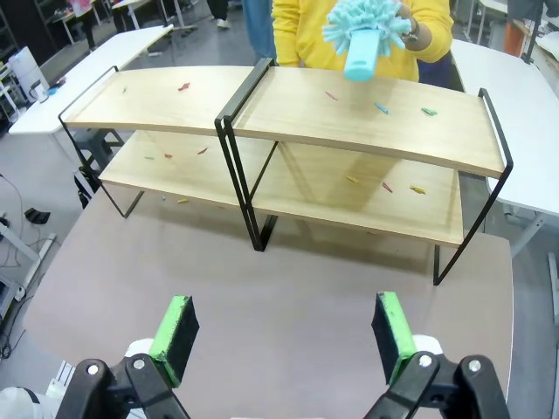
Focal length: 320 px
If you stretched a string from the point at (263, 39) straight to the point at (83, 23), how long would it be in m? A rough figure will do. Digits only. 3.3
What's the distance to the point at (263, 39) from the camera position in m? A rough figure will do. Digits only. 2.7
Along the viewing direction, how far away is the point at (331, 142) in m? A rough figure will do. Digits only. 0.4
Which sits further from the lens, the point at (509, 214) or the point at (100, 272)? point at (509, 214)
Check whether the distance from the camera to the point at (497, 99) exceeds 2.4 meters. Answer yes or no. No.
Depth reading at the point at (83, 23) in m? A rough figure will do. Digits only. 3.5
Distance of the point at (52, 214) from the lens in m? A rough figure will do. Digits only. 2.1
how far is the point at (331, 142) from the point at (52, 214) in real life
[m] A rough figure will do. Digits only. 2.5
